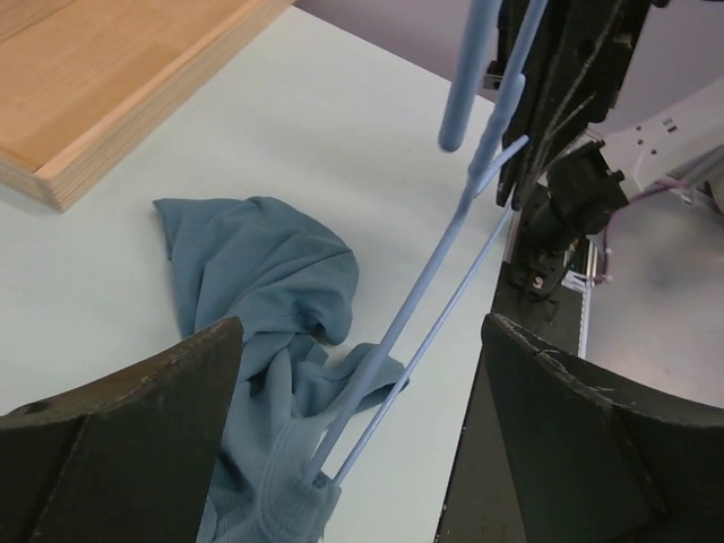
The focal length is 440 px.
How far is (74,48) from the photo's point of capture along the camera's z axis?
572 millimetres

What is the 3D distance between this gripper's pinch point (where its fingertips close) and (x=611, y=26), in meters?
0.205

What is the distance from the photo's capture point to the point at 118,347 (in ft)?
1.341

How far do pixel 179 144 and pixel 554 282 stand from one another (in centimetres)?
50.7

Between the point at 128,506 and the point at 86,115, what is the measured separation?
57.9cm

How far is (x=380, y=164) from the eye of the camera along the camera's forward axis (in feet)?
2.023

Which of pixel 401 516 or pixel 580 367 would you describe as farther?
pixel 401 516

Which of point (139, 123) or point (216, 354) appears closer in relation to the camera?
point (216, 354)

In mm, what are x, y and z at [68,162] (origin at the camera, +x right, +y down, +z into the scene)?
(-297, -112, 437)

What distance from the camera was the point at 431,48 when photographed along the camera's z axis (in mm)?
786

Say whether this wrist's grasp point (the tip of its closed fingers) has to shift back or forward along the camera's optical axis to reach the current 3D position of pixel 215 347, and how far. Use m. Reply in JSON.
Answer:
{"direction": "back", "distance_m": 0.025}

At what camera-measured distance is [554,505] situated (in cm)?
9.5

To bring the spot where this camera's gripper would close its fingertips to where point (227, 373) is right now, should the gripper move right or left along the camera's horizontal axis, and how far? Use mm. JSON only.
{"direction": "left", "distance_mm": 41}

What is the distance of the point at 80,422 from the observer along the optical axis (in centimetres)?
6.7

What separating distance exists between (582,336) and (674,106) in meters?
0.276

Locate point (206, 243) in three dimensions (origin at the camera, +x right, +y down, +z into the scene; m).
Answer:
(-0.167, -0.033, 0.461)

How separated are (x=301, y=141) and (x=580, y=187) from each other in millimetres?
357

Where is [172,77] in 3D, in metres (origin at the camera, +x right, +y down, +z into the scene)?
(-0.237, -0.242, 0.537)

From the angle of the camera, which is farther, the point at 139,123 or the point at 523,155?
the point at 139,123

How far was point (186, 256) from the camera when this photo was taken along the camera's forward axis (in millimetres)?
450

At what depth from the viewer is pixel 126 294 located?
436 millimetres

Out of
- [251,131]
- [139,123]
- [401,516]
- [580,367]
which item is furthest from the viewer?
[251,131]

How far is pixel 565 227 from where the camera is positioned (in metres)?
0.553

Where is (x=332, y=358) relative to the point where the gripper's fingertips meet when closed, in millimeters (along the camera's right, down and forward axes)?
(-33, 68, 305)

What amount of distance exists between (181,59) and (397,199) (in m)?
0.325

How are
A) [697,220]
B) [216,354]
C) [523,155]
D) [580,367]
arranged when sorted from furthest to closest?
[697,220]
[523,155]
[216,354]
[580,367]

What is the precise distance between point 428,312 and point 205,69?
44.2 centimetres
